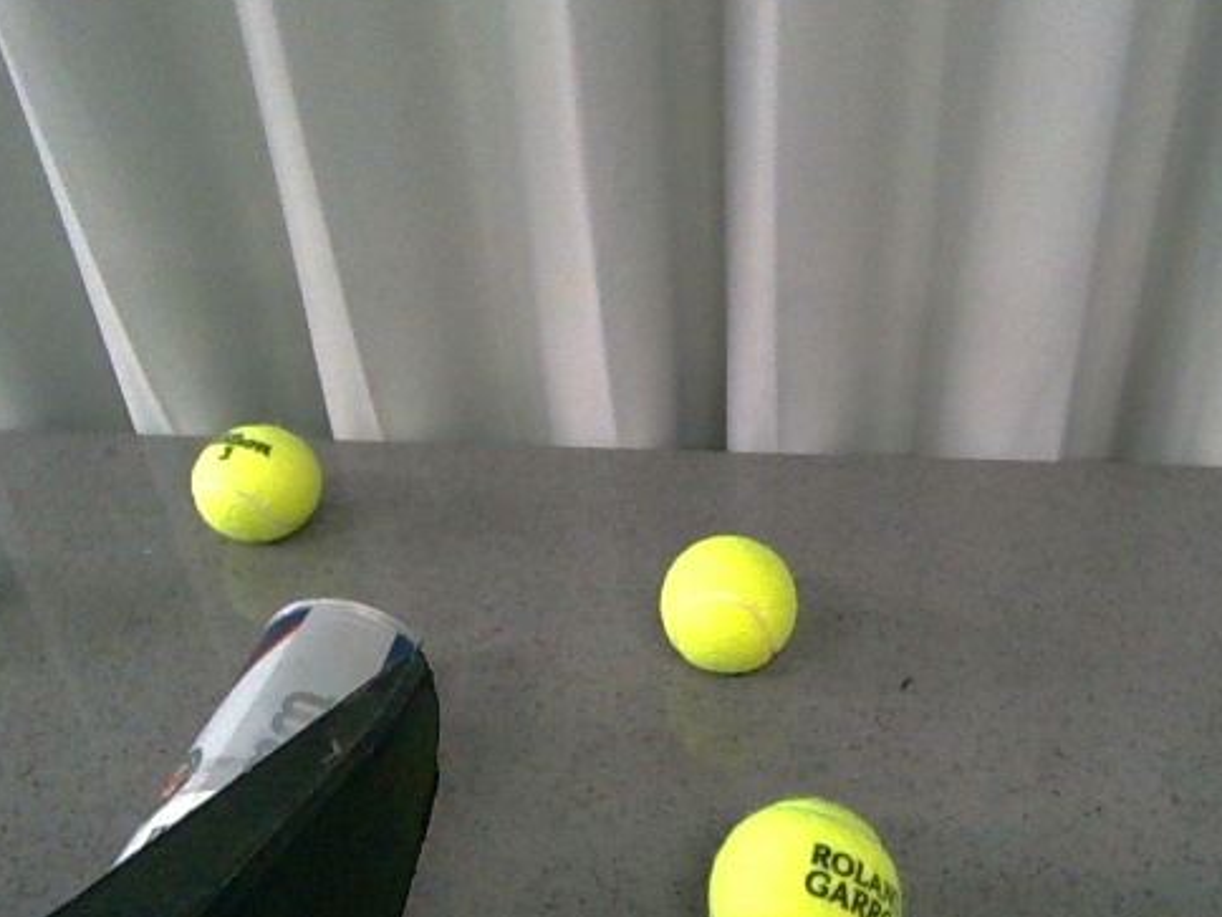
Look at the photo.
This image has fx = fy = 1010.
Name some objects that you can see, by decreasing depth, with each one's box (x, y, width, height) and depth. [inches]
- yellow tennis ball: [192, 424, 131, 119]; 22.4 in
- yellow tennis ball: [661, 536, 137, 138]; 18.6 in
- silver can: [114, 599, 305, 267]; 15.2 in

